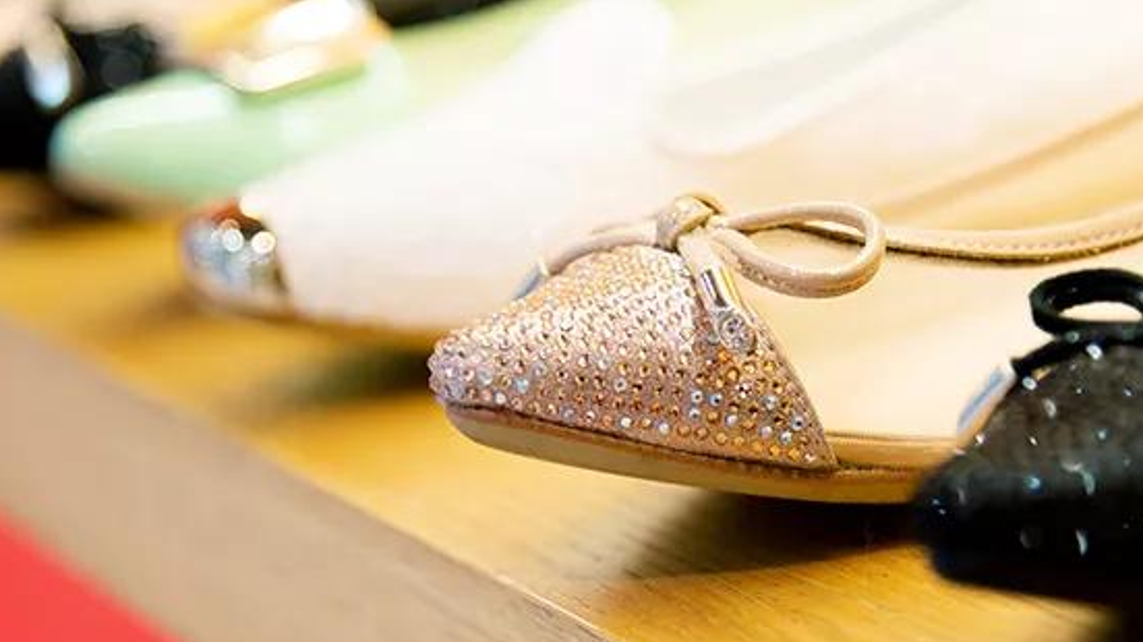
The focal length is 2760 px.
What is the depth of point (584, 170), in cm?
54.0
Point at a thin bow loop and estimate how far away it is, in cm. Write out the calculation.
Pixel: (742, 245)
Opposite edges: (547, 257), (883, 245)
Size in pixels = sqrt((883 - 547)**2 + (257 - 245)**2) = 336 px
True size ~ 5.3 cm
Distance from the camera = focal length * true size / size in pixels = 2760 * 5.3 / 336 = 43.5 cm
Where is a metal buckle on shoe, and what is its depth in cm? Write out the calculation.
Pixel: (303, 44)
Opposite edges: (216, 73), (382, 19)
Size in pixels = sqrt((382 - 216)**2 + (73 - 19)**2) = 175 px
True size ~ 4.1 cm
Distance from the camera = focal length * true size / size in pixels = 2760 * 4.1 / 175 = 64.7 cm
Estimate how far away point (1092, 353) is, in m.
0.400
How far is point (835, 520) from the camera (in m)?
0.466
